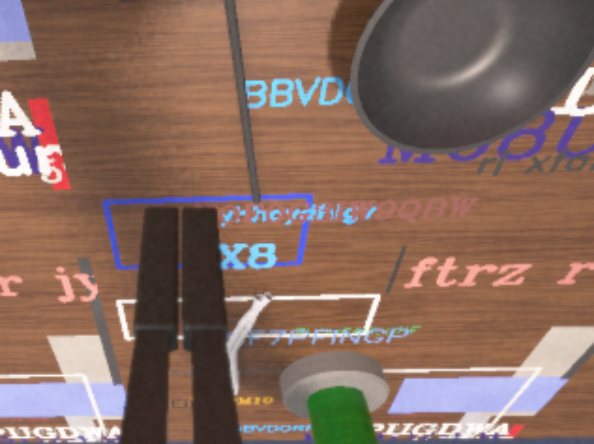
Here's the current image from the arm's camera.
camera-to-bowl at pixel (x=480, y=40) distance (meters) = 0.24
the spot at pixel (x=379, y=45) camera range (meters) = 0.22
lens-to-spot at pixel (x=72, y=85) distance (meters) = 0.21
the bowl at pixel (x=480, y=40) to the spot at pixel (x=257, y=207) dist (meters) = 0.14
